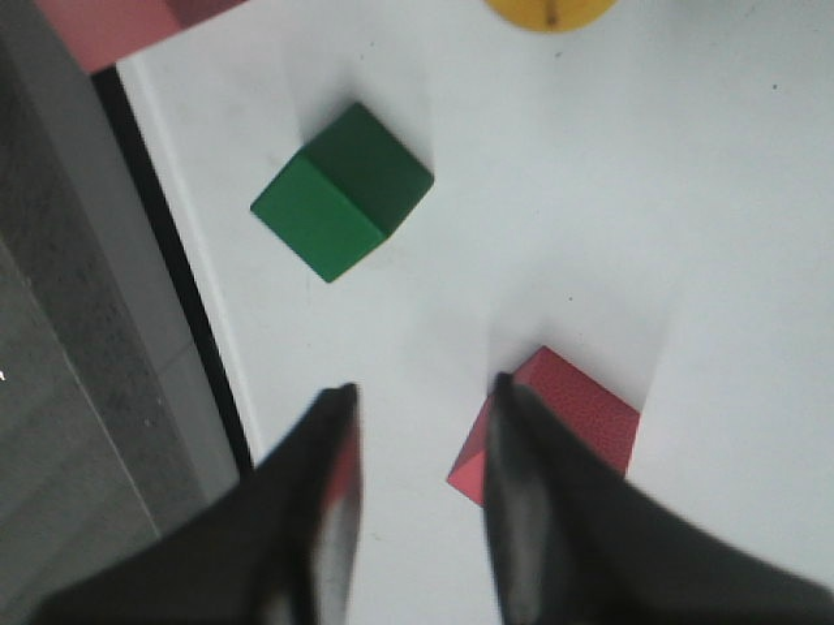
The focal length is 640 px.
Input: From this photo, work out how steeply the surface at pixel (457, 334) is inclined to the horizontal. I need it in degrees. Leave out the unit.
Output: 0
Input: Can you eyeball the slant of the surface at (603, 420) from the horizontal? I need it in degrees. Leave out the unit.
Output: 82
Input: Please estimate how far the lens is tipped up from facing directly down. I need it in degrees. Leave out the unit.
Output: 48
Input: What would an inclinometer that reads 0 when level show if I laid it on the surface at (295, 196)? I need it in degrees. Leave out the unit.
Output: 1
